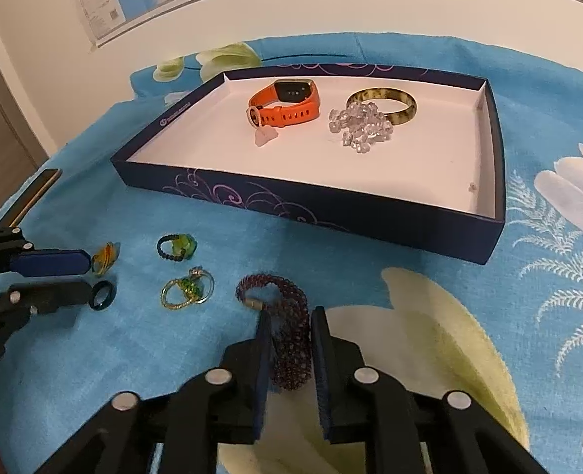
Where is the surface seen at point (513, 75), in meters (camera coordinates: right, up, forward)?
(0.248, 0.182, 0.236)

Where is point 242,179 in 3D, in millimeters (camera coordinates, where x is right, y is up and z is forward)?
(-28, 33, 171)

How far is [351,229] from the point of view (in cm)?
16.0

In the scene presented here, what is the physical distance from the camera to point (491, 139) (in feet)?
0.56

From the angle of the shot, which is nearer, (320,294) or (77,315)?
(320,294)

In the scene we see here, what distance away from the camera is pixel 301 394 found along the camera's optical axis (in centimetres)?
11.3

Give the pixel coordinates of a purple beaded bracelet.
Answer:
(286, 325)

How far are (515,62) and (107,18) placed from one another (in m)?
0.71

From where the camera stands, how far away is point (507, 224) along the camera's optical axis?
0.471 ft

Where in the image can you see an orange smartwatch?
(287, 103)

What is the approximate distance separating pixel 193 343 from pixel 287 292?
54 mm

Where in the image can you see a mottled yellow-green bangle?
[386,106]

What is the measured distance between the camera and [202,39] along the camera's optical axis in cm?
40.9

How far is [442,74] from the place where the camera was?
22.4cm

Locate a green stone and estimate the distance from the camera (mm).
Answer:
(187, 290), 157 mm

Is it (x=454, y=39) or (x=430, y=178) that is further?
(x=454, y=39)

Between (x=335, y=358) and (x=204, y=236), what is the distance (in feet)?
0.42

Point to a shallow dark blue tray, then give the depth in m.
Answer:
(312, 204), 0.159 m

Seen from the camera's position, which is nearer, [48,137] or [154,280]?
[154,280]

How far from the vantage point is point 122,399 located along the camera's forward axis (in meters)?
0.06

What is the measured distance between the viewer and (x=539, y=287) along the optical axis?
114 millimetres

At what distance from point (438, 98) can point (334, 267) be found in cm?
20.5
